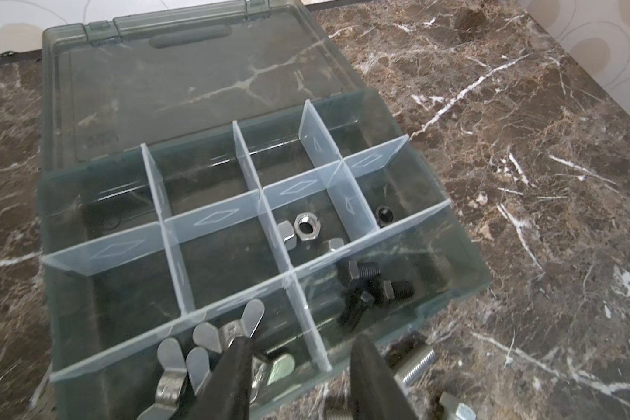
| fingertip-to-box lid at pixel x=148, y=78 displacement | 0.17 m to the left, 0.04 m up and 0.28 m forward |
| the grey translucent plastic organiser box at pixel x=162, y=227 left/right of gripper | left |
| tool tip to the silver nut at pixel x=308, y=225 along axis | 0.17 m |
| fingertip approach offset of the grey translucent plastic organiser box at pixel x=162, y=227 | 0.11 m |
